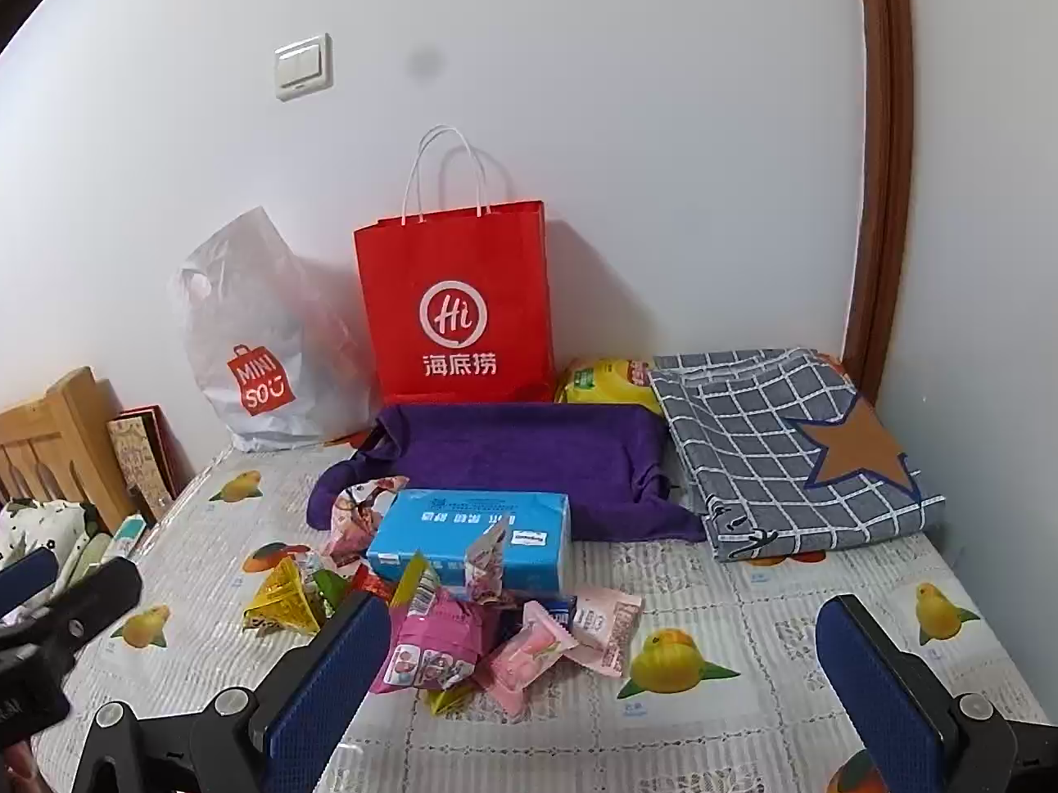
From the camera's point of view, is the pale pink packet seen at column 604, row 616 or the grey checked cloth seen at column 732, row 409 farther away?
I think the grey checked cloth.
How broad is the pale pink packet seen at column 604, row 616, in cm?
I'd estimate 4.5 cm.
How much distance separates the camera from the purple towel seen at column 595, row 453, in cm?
Around 57.1 cm.
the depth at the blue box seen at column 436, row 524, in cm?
The camera is 38.4 cm from the blue box seen at column 436, row 524.
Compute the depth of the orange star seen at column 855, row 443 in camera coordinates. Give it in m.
Maybe 0.523 m.
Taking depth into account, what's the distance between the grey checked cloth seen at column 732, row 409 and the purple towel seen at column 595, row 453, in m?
roughly 0.178 m
